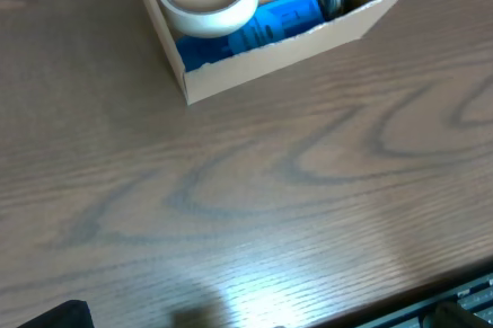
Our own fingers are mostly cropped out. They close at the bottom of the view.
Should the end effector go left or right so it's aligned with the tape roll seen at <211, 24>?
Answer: left
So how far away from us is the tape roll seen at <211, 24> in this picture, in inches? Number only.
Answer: 12.4
